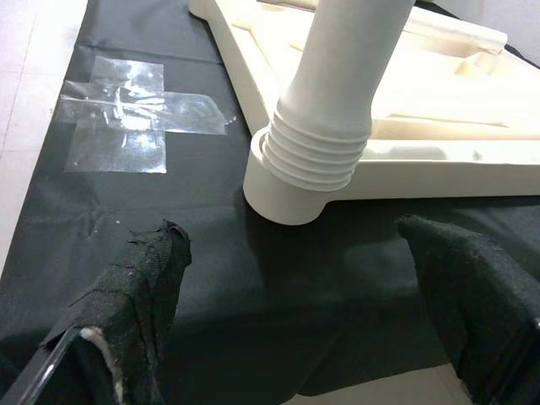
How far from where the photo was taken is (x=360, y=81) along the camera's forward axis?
150 millimetres

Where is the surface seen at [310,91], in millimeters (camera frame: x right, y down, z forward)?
(18, -50, 156)

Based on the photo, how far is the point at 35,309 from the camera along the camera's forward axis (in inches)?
5.36

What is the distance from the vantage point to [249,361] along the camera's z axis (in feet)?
0.56

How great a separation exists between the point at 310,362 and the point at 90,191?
153 millimetres

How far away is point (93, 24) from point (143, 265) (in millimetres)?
356

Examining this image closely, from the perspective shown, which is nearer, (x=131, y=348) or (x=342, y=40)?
(x=131, y=348)

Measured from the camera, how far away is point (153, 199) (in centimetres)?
19.2

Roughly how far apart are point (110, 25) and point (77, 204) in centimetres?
24.7

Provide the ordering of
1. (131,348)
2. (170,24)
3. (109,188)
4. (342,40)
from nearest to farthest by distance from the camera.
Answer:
(131,348), (342,40), (109,188), (170,24)

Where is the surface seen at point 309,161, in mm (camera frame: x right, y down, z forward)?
(19, -20, 169)

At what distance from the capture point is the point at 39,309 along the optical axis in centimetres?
13.6

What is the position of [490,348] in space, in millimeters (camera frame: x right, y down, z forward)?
(43, 29, 66)

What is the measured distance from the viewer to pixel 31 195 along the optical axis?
0.18m

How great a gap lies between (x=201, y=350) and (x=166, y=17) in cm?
37.3

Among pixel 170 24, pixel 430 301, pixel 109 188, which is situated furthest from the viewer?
pixel 170 24

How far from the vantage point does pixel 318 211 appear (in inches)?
8.22

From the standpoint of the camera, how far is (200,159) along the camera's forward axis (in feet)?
0.75

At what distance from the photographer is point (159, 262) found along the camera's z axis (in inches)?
3.07

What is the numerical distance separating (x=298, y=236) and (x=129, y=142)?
0.13 m

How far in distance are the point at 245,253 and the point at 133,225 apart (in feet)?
0.19

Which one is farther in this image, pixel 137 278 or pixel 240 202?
pixel 240 202

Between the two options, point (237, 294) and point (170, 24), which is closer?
point (237, 294)
